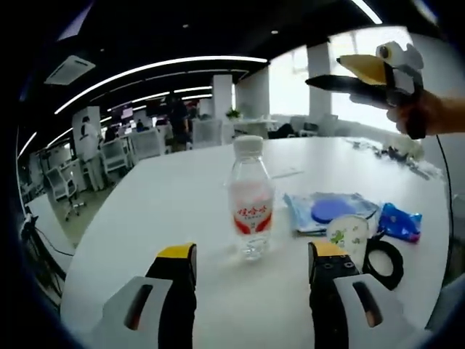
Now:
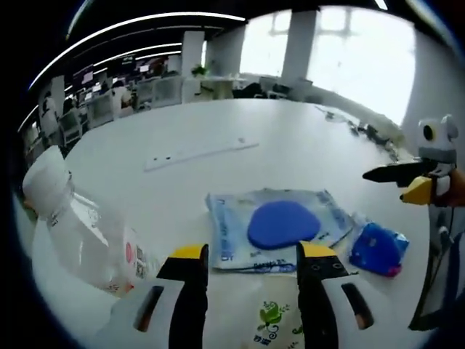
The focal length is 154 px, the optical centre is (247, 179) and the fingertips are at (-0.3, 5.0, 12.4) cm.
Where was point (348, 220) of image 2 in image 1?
[373, 206]
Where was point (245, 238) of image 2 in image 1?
[311, 218]
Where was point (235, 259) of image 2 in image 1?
[308, 228]
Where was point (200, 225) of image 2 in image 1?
[280, 215]
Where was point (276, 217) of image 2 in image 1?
[327, 207]
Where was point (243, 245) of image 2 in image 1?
[310, 221]
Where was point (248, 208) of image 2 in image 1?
[308, 203]
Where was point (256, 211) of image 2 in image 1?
[314, 205]
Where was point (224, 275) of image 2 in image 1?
[301, 239]
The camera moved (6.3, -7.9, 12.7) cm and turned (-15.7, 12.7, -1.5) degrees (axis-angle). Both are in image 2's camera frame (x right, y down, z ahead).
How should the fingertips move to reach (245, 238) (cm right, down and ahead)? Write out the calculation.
In image 1: (311, 218)
Lens distortion: small
Without the rotation = (311, 218) rotated by (15.7, -12.7, 1.5) degrees = (272, 175)
Disparity in y = 175 - 238 = -63 px
Pixels from centre = 175 - 179 = -4 px
Depth = (focal length * move down - pixels from centre * move ahead) / disparity = (154 * (-7.9) - (-4) * 12.7) / (-63) = (-1216.6 - (-50.8)) / (-63) = -1165.8 / (-63) = 18.5 cm
Right of the camera ≈ -0.2 cm
Down from the camera ≈ 7.5 cm
From the fingertips = (right, down, depth) - fingertips = (-0.2, 7.5, 18.5) - (-0.3, 5.0, 12.4) = (0.1, 2.5, 6.1) cm
Would the fingertips close on that exact spot? no
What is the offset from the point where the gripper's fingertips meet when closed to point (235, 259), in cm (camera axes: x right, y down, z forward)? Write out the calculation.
In image 1: (308, 228)
Lens distortion: small
Without the rotation = (308, 228) rotated by (15.7, -12.7, 1.5) degrees = (269, 184)
Disparity in y = 184 - 259 = -75 px
Pixels from centre = 184 - 179 = 5 px
Depth = (focal length * move down - pixels from centre * move ahead) / disparity = (154 * (-7.9) - 5 * 12.7) / (-75) = (-1216.6 - 63.5) / (-75) = -1280.1 / (-75) = 17.1 cm
Right of the camera ≈ -1.4 cm
Down from the camera ≈ 9.9 cm
From the fingertips = (right, down, depth) - fingertips = (-1.4, 9.9, 17.1) - (-0.3, 5.0, 12.4) = (-1.1, 4.9, 4.7) cm
Would the fingertips close on that exact spot? no
